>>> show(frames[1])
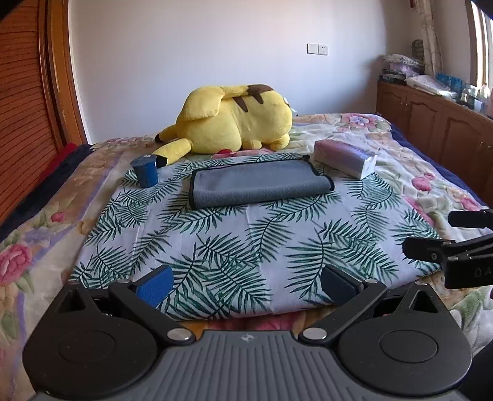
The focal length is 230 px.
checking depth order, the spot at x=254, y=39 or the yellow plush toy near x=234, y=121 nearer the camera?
the yellow plush toy near x=234, y=121
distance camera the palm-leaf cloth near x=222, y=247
about 34.4 cm
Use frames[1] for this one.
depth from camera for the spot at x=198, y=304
about 25.4 cm
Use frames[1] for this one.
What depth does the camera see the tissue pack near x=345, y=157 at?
about 50.9 cm
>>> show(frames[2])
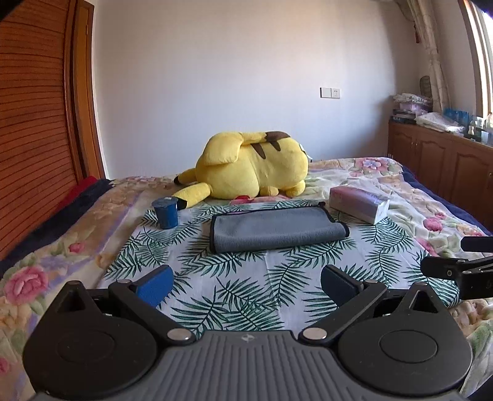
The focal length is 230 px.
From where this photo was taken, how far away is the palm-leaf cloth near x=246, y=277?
about 37.2 cm
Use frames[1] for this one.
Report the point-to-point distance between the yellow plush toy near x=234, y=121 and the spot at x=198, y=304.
about 57.0 cm
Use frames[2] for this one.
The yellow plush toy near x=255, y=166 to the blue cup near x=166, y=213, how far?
about 33.3 cm
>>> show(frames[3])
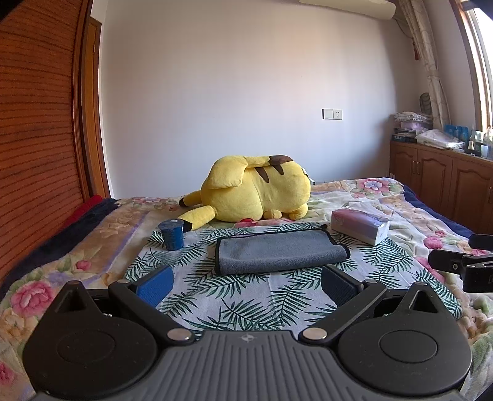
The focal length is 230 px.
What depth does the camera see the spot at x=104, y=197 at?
about 162.7 cm
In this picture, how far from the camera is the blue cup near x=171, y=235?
about 53.9 cm
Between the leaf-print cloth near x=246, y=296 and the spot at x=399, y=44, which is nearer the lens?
the leaf-print cloth near x=246, y=296
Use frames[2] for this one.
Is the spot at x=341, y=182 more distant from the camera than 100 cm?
no
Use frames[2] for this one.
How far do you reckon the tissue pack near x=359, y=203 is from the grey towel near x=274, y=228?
about 23.1 cm
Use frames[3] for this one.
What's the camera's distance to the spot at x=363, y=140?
about 166.6 cm
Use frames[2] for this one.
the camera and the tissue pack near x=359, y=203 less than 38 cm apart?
no
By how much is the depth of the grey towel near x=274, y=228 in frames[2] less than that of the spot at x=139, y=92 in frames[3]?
98.8 cm
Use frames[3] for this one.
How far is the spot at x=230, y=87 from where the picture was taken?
about 151.7 cm
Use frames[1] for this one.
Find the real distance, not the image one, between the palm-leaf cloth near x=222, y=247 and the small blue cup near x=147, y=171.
about 28.2 cm
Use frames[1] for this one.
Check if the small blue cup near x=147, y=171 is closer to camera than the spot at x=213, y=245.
no
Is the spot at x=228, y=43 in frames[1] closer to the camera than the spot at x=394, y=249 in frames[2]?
no
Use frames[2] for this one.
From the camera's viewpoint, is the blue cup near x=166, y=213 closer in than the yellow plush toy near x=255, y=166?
yes
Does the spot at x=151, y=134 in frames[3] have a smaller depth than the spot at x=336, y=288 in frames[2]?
no
